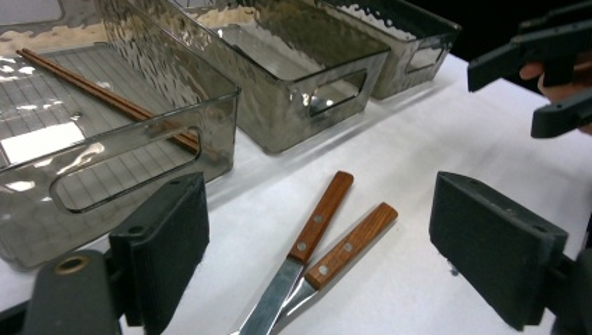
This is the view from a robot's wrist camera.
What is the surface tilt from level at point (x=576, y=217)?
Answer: about 0 degrees
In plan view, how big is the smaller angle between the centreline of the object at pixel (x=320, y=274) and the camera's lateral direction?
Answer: about 45 degrees
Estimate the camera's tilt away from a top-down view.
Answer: about 46 degrees
